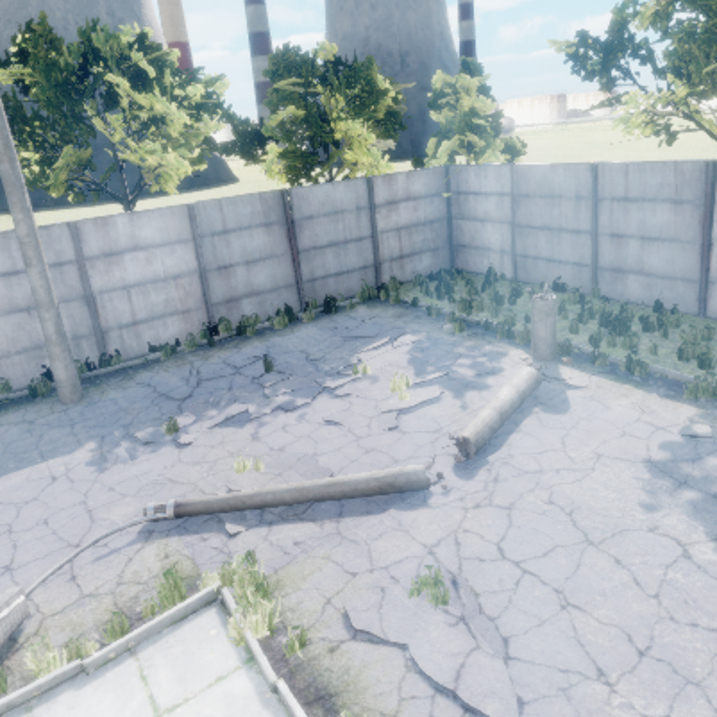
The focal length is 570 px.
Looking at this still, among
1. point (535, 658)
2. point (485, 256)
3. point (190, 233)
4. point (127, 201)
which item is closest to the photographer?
point (535, 658)

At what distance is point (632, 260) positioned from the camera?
14.9 meters

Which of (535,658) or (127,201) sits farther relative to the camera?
(127,201)

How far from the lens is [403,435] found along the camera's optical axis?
10.1m

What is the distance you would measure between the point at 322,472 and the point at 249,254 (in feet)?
29.3

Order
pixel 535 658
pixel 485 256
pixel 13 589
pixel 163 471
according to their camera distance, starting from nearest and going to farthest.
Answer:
1. pixel 535 658
2. pixel 13 589
3. pixel 163 471
4. pixel 485 256

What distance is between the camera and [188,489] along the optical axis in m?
9.19

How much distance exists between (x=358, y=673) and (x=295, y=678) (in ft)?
2.03

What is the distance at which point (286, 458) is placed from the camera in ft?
31.7

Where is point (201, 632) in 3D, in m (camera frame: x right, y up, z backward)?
(-1.73, -2.97, -6.57)

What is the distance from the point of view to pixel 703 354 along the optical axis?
36.6ft

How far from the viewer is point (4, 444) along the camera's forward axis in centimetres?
1125

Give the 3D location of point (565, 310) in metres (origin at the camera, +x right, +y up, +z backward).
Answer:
(5.29, 1.28, -14.53)

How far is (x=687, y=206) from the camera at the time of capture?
13223 mm

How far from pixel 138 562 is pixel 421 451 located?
14.6ft

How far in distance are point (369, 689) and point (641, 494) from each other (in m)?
4.57

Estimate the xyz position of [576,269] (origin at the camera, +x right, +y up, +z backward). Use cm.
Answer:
(631, 264, -1636)

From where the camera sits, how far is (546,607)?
6.41 meters

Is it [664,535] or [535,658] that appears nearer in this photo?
[535,658]

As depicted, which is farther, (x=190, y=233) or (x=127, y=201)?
(x=127, y=201)

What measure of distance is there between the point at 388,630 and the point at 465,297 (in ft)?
40.7

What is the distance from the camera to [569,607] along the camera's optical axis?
6378mm

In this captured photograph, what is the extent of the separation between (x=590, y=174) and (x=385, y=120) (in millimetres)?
8635
